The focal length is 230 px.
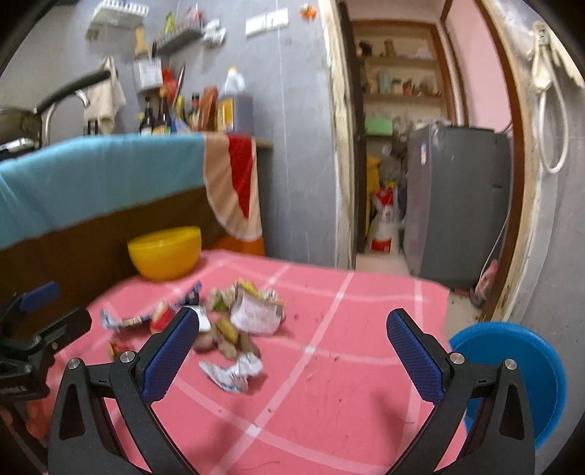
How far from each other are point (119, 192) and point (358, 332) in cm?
39.0

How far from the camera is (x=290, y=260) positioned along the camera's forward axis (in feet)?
2.731

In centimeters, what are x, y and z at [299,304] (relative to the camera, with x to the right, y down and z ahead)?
(1.2, 7.9, 28.4)

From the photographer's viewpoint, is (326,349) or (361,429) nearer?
(361,429)

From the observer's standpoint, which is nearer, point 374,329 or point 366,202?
point 374,329

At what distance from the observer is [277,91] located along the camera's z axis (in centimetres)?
62.6

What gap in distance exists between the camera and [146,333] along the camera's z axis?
0.712 feet

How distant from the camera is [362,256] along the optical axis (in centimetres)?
153.4

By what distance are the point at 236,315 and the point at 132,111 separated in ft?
3.072

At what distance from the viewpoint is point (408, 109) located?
4.846ft

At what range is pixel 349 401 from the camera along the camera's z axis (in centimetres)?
14.0

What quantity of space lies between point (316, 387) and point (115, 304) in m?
0.289

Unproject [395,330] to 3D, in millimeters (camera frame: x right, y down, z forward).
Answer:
(52, 43, 97)

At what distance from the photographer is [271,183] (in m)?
0.750

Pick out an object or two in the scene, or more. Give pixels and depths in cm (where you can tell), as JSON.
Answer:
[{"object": "grey fridge", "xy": [457, 205], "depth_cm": 83.4}, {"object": "blue bin", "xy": [544, 379]}, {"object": "pink checked tablecloth", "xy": [329, 402], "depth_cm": 14.3}, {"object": "yellow bowl", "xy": [165, 252], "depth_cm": 30.0}]

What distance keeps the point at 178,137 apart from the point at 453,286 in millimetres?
1332

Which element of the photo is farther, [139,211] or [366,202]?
[366,202]

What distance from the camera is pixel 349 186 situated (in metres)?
0.682
